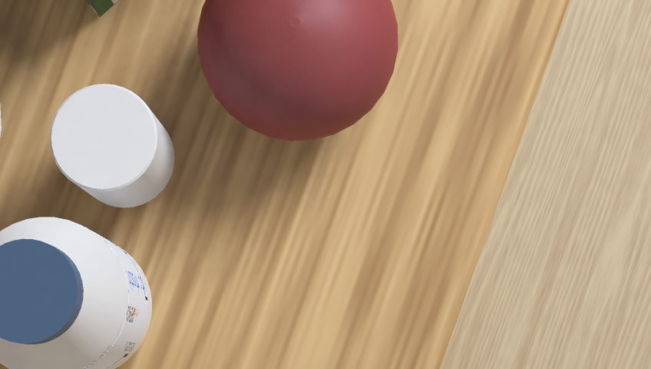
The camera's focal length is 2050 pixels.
Tell which is farther away: the surface at <318, 355> or the surface at <20, 254>.
Answer: surface at <318, 355>
Find the depth of the cylinder located at <112, 145>. Measure in meters. Leave out the unit.
Answer: 0.649
Is the ball located at <298, 61> nearer to the camera than the surface at <577, 348>, or the other way round?
Answer: ball located at <298, 61>
